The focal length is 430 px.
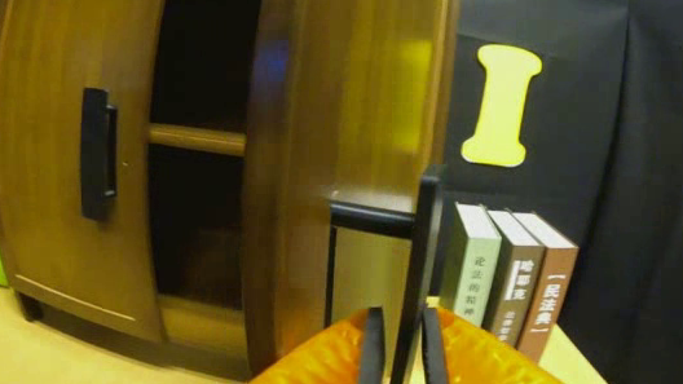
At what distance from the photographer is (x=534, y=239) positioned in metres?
0.475

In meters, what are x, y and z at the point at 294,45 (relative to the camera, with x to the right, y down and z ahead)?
(-0.014, -0.045, 0.108)

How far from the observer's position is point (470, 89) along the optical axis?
895 mm

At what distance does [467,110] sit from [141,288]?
791 millimetres

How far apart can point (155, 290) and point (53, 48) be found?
0.327 metres

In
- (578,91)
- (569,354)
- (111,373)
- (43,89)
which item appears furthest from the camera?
(578,91)

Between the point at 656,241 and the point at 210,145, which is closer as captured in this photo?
the point at 210,145

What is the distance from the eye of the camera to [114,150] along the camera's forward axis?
1.254ft

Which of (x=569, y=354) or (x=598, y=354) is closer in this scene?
(x=569, y=354)

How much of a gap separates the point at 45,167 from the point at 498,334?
2.024 feet

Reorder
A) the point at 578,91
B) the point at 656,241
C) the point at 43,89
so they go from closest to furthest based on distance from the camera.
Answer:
the point at 43,89, the point at 656,241, the point at 578,91

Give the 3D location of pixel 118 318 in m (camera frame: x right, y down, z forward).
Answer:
(-0.288, 0.196, 0.460)

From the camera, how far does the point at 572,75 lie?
2.861 ft

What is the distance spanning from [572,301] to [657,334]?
12.66 inches

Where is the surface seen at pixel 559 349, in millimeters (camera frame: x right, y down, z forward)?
(348, 321, 589)

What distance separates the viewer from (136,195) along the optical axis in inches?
15.67

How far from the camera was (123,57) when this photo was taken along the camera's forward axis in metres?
0.356

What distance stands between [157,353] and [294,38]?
2.089 feet

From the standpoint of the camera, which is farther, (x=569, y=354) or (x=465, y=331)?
(x=569, y=354)

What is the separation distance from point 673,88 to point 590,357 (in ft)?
2.845

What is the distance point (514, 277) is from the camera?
47.2cm

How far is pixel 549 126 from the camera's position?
3.015ft

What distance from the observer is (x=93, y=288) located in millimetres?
449
